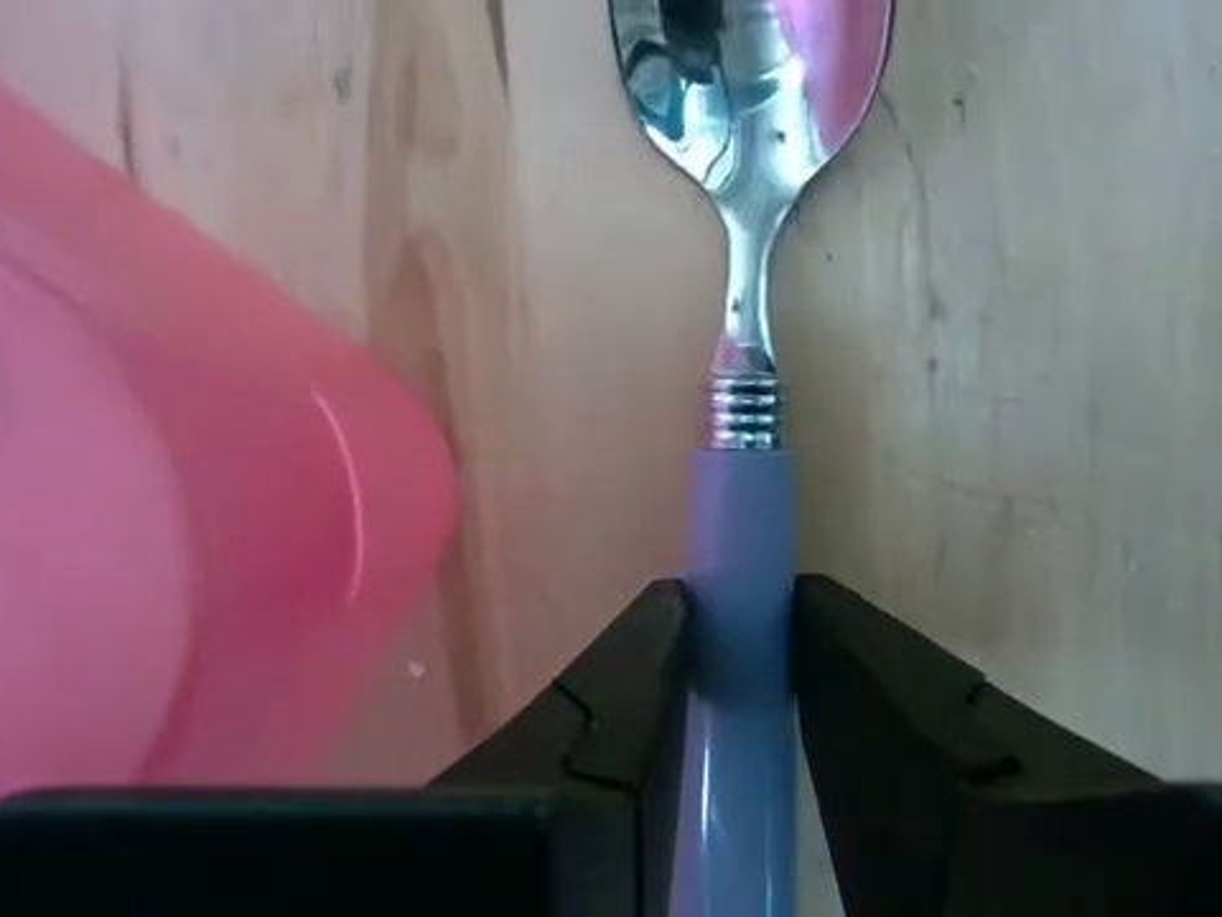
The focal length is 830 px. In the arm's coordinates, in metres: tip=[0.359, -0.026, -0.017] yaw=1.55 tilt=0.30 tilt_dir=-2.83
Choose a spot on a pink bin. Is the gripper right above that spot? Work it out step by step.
Pink bin: pixel (151, 475)
Where the gripper would land: (739, 609)
Offset right in the image ≈ -0.076 m
Offset up in the image ≈ 0.018 m
Image right, in the arm's axes = (cos(yaw), sin(yaw)) = (cos(1.55), sin(1.55)) = (0.021, 1.000)
Image up, in the arm's axes = (-sin(yaw), cos(yaw)) = (-1.000, 0.021)
Move = offset right * image right + offset up * image up = -0.076 * (0.021, 1.000) + 0.018 * (-1.000, 0.021) = (-0.020, -0.076) m
Target = tip + move = (0.359, -0.026) + (-0.020, -0.076) = (0.339, -0.102) m
Distance to move = sqrt((-0.020)^2 + (-0.076)^2) = 0.079 m
Lined up (within 0.02 m)? 0.079 >= 0.02, so no
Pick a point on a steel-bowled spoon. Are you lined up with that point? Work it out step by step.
Steel-bowled spoon: pixel (749, 72)
Where the gripper would land: (739, 609)
Offset right in the image ≈ 0.001 m
Offset up in the image ≈ 0.065 m
Image right, in the arm's axes = (cos(yaw), sin(yaw)) = (cos(1.55), sin(1.55)) = (0.021, 1.000)
Image up, in the arm's axes = (-sin(yaw), cos(yaw)) = (-1.000, 0.021)
Move = offset right * image right + offset up * image up = 0.001 * (0.021, 1.000) + 0.065 * (-1.000, 0.021) = (-0.065, 0.002) m
Target = tip + move = (0.359, -0.026) + (-0.065, 0.002) = (0.294, -0.024) m
Distance to move = sqrt((-0.065)^2 + 0.002^2) = 0.065 m
Lined up (within 0.02 m)? 0.065 >= 0.02, so no
